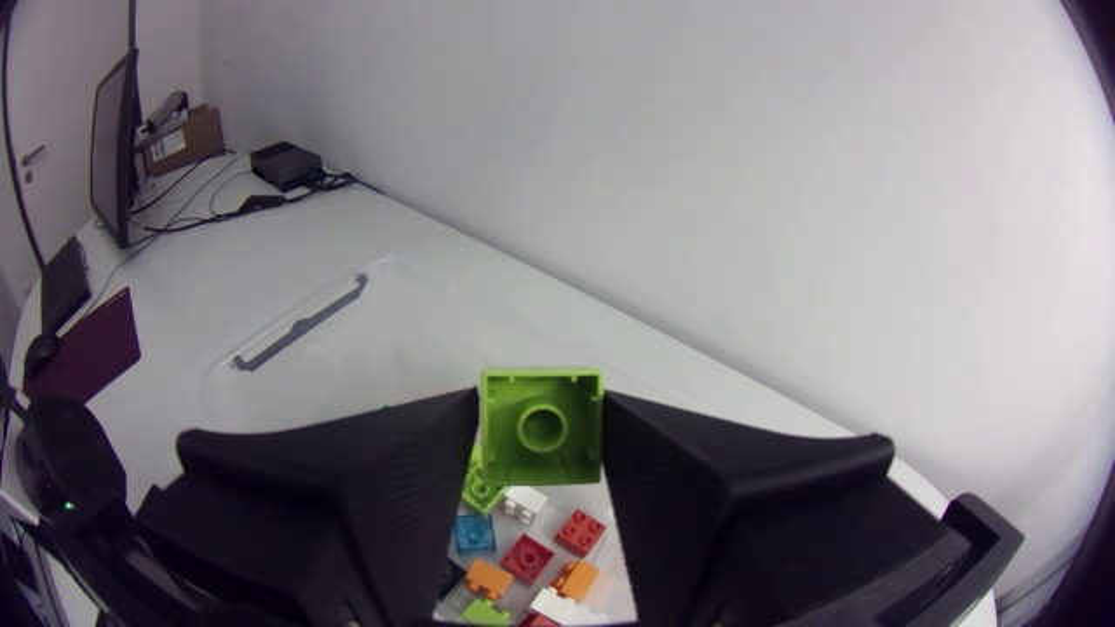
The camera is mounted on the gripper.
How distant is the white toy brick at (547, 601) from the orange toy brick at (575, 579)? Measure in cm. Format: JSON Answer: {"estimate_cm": 2.8}
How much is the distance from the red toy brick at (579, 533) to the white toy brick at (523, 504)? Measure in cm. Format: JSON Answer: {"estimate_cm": 5.3}
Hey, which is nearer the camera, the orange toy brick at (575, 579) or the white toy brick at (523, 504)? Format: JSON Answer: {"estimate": "orange toy brick"}
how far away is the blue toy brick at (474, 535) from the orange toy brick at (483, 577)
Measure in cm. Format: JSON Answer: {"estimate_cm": 4.0}
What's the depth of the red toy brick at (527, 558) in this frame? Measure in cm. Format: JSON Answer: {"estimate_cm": 26.2}
